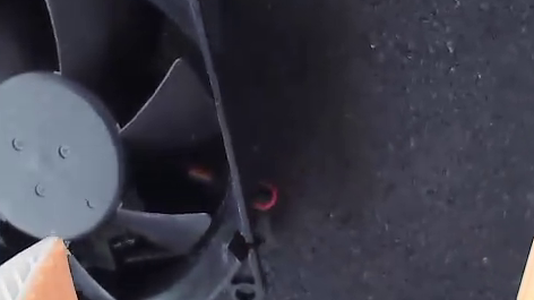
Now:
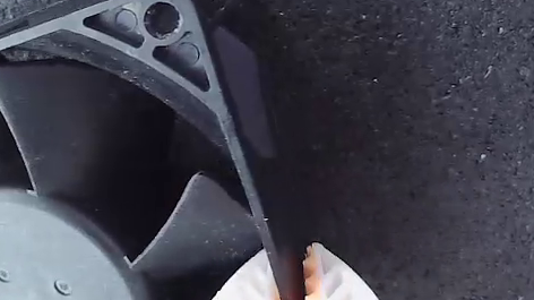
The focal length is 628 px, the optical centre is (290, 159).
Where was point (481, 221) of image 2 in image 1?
[450, 120]
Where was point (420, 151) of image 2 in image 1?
[404, 59]
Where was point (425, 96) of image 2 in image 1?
[408, 17]
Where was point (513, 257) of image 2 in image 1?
[476, 154]
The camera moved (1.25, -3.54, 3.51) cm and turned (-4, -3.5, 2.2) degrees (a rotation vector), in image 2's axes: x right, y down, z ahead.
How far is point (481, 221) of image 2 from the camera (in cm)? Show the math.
Match in image 1: (450, 120)
Lens distortion: too large to triangulate
Depth ≈ 12.1 cm
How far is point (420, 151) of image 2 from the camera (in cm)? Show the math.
Match in image 1: (404, 59)
Lens distortion: small
Corrected for the turn = (404, 59) rotated by (4, 3.5, -2.2) degrees = (441, 7)
Shift in y = 7 − 151 = -144 px
Pixels from centre = 7 − 159 = -152 px
Depth = (focal length × move down − pixels from centre × move ahead) ÷ shift = (628 × (-3.54) − (-152) × 3.51) ÷ (-144) = (-2223.12 − (-533.52)) ÷ (-144) = -1689.6 ÷ (-144) = 11.7 cm
